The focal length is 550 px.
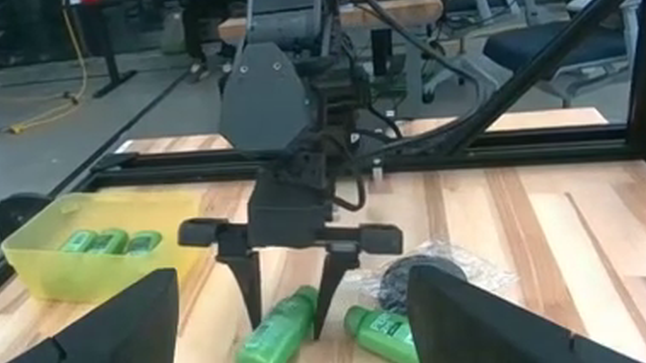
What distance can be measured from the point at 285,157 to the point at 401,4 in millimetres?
1660

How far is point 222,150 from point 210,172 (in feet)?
0.243

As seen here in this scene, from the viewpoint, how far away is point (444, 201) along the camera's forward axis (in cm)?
67.0

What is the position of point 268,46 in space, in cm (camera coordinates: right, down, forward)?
(-3.8, -9.2, 37.9)

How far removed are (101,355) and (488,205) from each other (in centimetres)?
62.8

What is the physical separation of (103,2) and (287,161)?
4.540 meters

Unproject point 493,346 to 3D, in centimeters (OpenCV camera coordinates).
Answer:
(2.3, 2.3, 7.9)

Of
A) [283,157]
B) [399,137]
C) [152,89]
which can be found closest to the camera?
[283,157]

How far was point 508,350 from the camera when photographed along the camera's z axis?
76 millimetres

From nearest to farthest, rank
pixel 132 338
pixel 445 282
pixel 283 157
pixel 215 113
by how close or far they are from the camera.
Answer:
pixel 132 338, pixel 445 282, pixel 283 157, pixel 215 113

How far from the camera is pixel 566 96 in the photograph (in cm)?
244.5

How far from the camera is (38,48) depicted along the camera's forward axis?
186.79 inches

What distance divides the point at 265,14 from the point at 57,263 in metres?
0.318

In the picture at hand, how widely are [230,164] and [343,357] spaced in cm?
41.6

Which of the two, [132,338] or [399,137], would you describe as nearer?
[132,338]

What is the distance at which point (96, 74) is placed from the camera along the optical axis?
4809mm

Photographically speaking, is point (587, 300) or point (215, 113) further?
point (215, 113)

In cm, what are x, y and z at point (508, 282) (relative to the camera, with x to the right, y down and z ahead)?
(16.6, 9.2, 52.6)

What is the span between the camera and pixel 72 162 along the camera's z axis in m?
3.205

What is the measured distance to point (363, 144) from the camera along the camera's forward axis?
0.785 m

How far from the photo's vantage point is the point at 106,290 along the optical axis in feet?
1.750

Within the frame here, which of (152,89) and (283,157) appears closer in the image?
(283,157)

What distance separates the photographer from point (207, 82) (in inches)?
167.90
